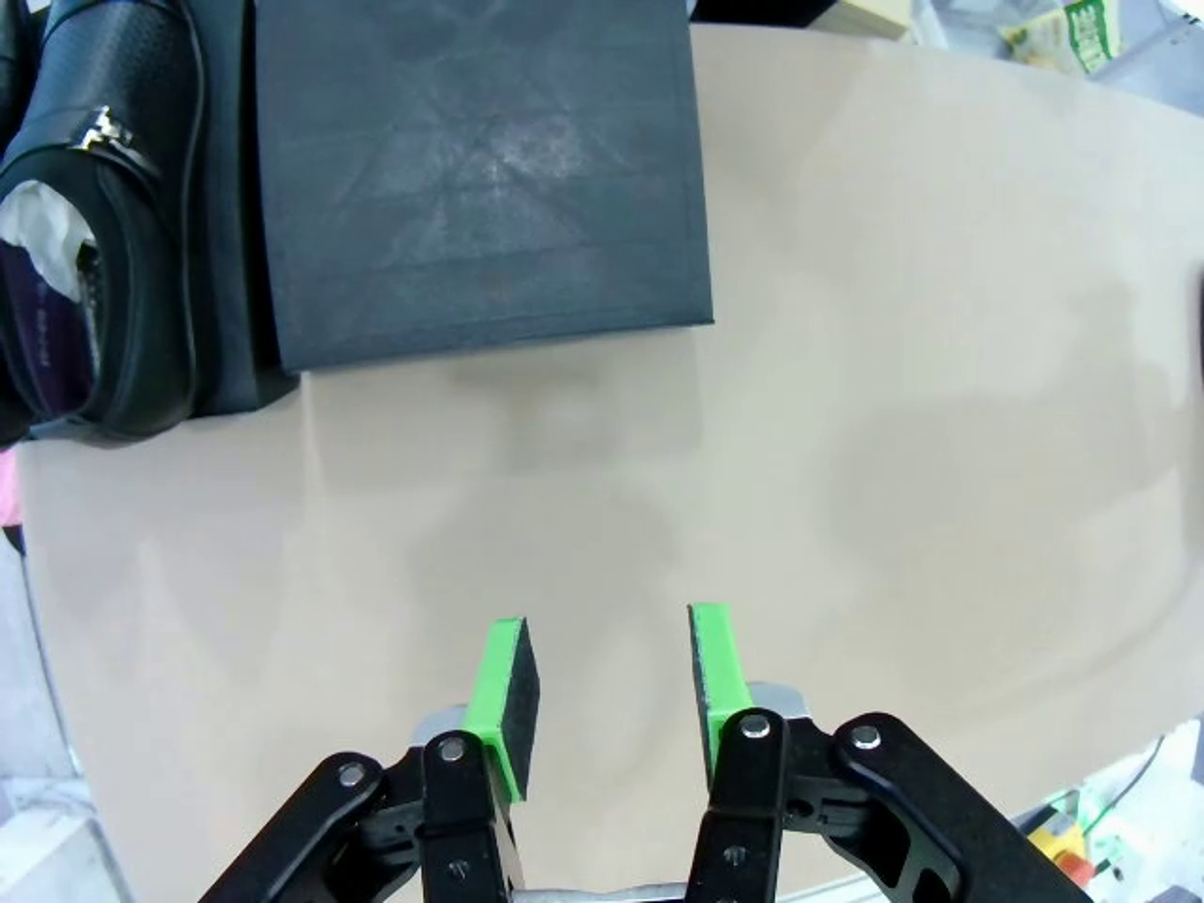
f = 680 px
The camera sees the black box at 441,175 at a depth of 29 cm.
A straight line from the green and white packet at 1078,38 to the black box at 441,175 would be 175 cm long.
